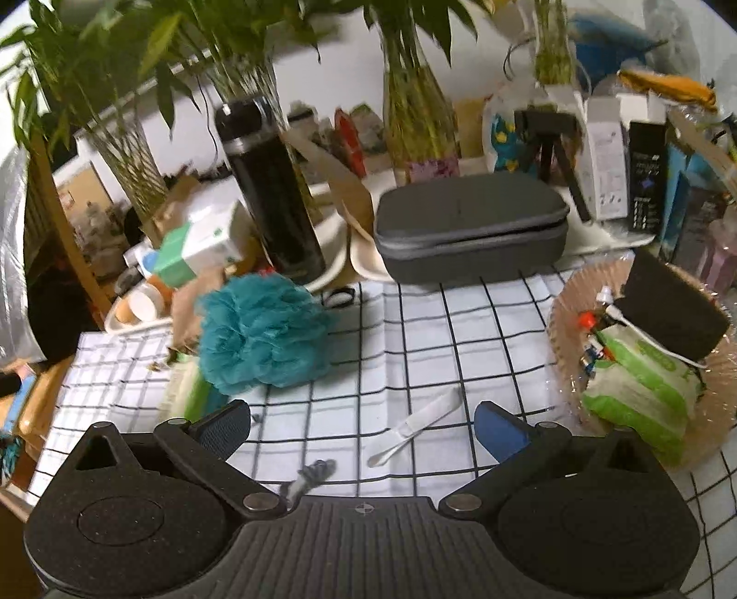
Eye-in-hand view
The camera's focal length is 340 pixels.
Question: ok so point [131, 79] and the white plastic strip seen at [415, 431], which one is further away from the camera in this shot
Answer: Point [131, 79] is the farther one.

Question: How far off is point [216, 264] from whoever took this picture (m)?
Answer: Close to 0.42 m.

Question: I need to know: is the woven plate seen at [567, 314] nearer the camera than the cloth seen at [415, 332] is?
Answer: yes

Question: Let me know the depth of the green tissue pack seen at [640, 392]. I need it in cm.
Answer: Its depth is about 20 cm.

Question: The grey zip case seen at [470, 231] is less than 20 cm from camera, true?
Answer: no

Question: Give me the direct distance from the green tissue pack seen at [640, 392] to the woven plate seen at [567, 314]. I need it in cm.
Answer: I'd say 11 cm.

